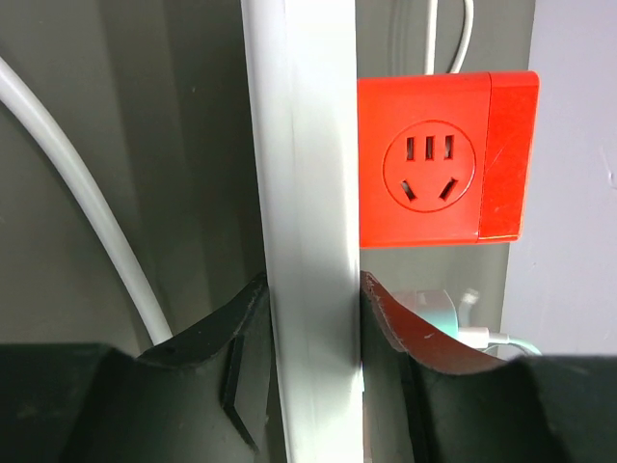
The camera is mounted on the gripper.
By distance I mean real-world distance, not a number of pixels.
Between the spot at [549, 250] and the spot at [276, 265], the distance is 63.0 cm.
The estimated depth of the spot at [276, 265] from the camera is 11.4 cm.
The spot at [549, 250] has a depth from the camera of 60.6 cm.
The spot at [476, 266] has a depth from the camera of 46.1 cm.
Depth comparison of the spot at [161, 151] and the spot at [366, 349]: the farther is the spot at [161, 151].
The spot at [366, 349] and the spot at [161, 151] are 9.7 cm apart.
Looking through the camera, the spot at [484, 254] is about 48.3 cm away.
